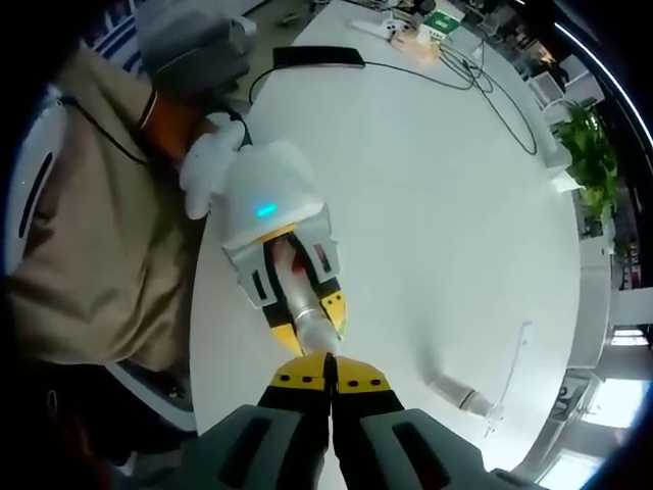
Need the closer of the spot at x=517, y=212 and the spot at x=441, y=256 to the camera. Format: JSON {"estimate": "spot at x=441, y=256"}
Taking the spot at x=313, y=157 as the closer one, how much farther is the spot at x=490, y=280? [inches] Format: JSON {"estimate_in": 1.5}
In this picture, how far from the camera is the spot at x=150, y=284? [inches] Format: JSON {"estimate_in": 7.5}
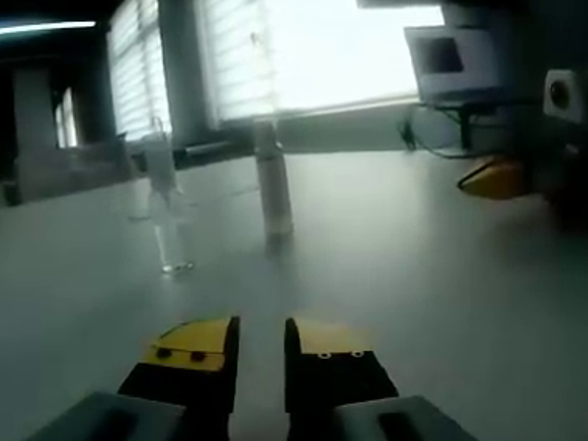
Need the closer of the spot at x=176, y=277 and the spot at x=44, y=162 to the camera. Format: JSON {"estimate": "spot at x=176, y=277"}
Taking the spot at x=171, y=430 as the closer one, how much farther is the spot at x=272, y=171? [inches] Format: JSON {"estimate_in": 10.3}
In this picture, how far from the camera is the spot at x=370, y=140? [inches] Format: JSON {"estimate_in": 58.7}
